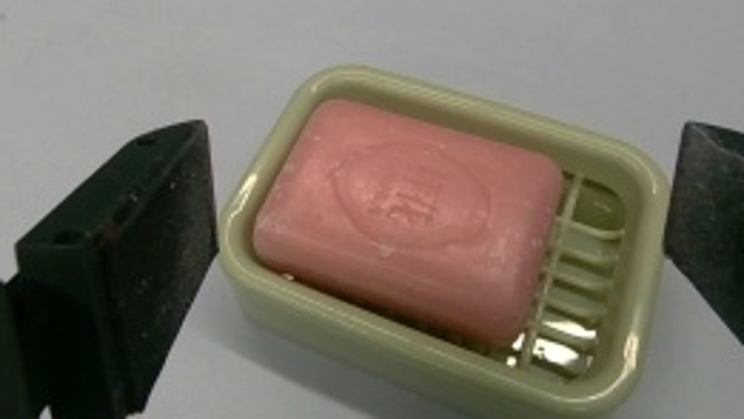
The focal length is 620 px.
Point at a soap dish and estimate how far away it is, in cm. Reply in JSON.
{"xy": [543, 386], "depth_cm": 15.2}
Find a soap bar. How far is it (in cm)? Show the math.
Location: (406, 218)
Endpoints: (273, 180), (542, 257)
Apparent size = sqrt((542 - 273)^2 + (257 - 180)^2) = 280 px
Real size: about 7.6 cm
Distance from the camera = focal length * real size / apparent size = 620 * 7.6 / 280 = 16.8 cm
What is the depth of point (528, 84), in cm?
24.6
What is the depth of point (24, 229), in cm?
21.9
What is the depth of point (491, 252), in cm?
15.9
